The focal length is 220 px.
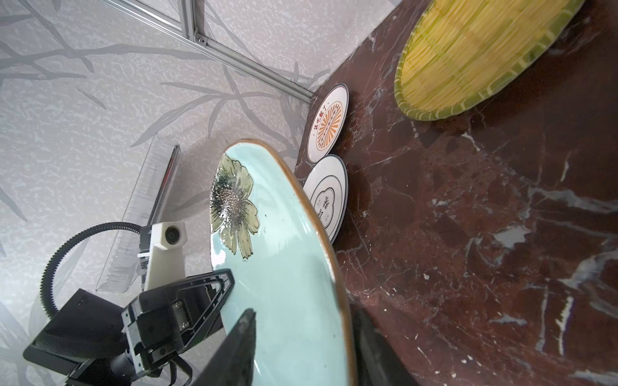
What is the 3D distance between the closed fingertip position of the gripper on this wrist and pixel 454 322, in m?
0.170

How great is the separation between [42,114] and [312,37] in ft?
2.246

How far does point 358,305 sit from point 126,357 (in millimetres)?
282

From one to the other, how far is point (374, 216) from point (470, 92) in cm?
16.7

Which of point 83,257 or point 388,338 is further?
point 83,257

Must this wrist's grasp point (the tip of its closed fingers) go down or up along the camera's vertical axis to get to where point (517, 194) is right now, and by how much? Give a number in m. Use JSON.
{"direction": "up", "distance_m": 0.051}

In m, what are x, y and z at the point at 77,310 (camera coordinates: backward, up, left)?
(-0.235, -0.117, 0.242)

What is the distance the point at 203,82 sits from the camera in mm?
666

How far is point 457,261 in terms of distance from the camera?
0.196m

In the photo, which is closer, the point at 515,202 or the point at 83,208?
the point at 515,202

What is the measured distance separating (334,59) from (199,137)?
0.446 m

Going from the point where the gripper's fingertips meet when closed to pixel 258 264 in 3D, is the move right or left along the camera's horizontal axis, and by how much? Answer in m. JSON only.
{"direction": "left", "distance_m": 0.033}

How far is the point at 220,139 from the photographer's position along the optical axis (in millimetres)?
683

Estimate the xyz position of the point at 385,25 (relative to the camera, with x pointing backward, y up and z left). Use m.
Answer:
(-0.412, 0.301, -0.161)

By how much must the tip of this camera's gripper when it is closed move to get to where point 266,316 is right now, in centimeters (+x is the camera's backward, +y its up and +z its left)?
(-7.1, -3.6, 2.5)

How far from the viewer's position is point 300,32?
54.9 centimetres

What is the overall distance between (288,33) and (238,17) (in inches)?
5.17

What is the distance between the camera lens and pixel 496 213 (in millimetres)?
178

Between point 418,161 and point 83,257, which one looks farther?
point 83,257

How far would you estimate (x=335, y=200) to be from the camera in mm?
403

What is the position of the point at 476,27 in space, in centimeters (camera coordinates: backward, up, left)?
(-23.0, 16.6, -18.5)

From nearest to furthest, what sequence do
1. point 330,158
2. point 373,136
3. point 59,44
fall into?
1. point 373,136
2. point 330,158
3. point 59,44

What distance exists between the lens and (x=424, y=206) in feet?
0.789

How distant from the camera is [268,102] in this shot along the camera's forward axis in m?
0.741

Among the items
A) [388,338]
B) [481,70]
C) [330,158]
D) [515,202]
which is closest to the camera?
[515,202]

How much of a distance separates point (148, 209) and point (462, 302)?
59.7 centimetres

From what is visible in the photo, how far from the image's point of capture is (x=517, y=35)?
0.187m
